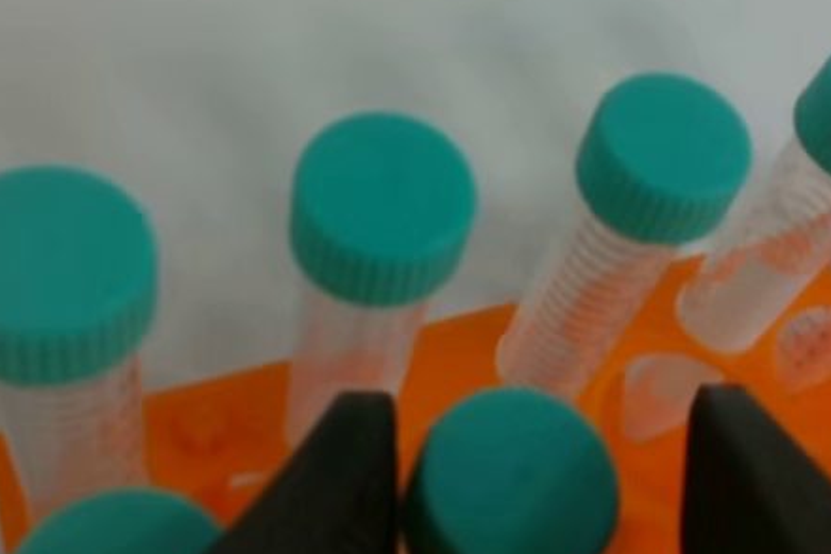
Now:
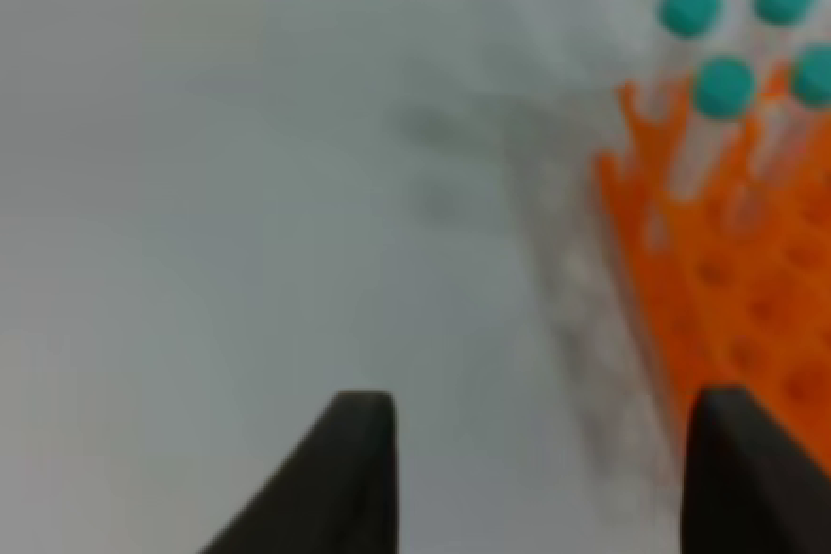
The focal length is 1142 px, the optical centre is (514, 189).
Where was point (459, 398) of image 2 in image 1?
out of view
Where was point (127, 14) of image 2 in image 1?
out of view
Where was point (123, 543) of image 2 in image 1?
out of view
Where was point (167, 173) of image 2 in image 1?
out of view
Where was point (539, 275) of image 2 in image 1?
out of view
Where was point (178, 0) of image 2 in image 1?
out of view
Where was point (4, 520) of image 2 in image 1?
out of view
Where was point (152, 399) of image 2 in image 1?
out of view
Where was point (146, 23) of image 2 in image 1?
out of view
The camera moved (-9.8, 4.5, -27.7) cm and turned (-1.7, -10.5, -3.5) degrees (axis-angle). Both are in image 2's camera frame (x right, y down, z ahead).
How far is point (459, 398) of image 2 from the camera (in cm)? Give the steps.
Match in image 1: out of view, so can't triangulate
Estimated depth ≈ 41.7 cm
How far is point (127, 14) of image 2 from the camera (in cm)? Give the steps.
Match in image 1: out of view, so can't triangulate
Estimated depth ≈ 48.4 cm
